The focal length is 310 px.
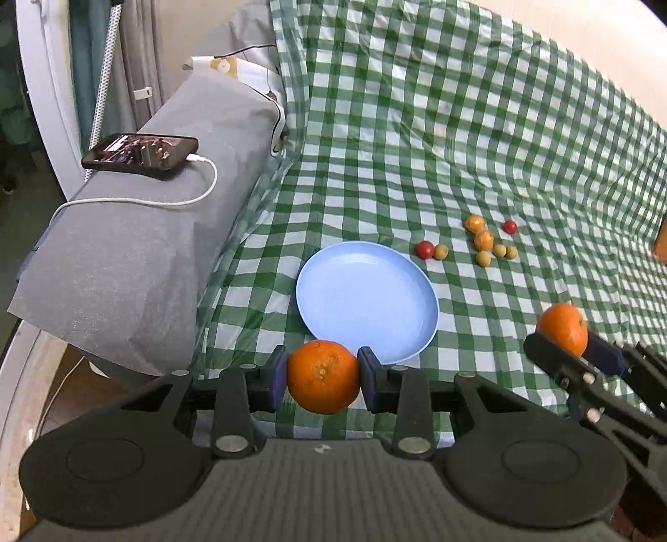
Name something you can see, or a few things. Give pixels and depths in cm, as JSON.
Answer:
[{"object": "empty light-blue round plate", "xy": [334, 308], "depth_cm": 40.6}]

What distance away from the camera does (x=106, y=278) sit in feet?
0.744

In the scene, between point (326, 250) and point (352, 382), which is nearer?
point (352, 382)

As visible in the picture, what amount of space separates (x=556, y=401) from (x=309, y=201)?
0.533 metres

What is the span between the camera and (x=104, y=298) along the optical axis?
0.718 ft

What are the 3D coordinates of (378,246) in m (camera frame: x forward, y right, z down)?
(0.463, 0.079, -0.047)

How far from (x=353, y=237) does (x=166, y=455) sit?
45.9 centimetres

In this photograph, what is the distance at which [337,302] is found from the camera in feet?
1.358

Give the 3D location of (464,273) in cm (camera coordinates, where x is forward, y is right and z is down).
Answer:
(49.0, 23.5, -0.8)

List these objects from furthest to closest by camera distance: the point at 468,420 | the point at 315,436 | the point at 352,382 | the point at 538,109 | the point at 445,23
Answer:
the point at 538,109, the point at 445,23, the point at 315,436, the point at 352,382, the point at 468,420

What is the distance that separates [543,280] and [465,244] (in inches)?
7.33

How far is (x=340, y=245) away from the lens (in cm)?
45.2

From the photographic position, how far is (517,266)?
20.34 inches

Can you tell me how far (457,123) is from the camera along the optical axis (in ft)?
2.046

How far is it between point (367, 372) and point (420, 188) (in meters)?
0.577

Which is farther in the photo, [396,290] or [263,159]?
[263,159]

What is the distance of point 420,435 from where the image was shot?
62 millimetres

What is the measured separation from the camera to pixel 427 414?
0.231ft
